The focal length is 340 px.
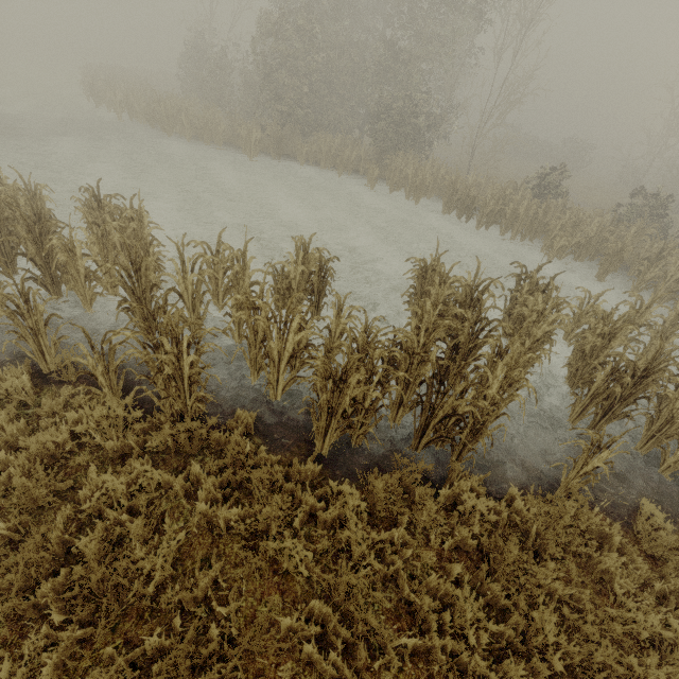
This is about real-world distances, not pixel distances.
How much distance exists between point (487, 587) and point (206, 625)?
9.50ft

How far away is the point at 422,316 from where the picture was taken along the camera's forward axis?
5430 mm

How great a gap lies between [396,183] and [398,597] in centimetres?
1759

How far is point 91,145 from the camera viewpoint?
53.5 ft

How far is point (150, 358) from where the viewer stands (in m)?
4.11

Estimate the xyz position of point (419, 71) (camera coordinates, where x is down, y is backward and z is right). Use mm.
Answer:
(-15288, -19375, 4571)

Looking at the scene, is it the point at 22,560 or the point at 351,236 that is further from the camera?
the point at 351,236

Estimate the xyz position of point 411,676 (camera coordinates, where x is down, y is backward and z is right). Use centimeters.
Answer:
(315, -318, 67)

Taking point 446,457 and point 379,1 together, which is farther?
point 379,1

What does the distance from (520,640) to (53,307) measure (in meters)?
8.87

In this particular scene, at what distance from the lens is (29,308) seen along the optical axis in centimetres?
474

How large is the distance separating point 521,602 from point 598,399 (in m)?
3.87

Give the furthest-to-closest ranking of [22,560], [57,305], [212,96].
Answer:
[212,96] > [57,305] > [22,560]

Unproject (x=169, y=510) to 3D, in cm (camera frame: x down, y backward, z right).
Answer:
(201, -398, -199)

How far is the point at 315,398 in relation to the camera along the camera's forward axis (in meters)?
5.82

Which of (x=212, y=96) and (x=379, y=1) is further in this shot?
(x=212, y=96)

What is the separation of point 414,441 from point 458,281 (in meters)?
3.33

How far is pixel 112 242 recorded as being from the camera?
6645 millimetres

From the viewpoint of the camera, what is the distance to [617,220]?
59.1ft

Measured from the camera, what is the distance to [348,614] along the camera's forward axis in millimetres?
3469

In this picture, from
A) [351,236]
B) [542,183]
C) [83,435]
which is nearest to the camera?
[83,435]

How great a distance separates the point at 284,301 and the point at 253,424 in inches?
127

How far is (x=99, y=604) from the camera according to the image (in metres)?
3.11
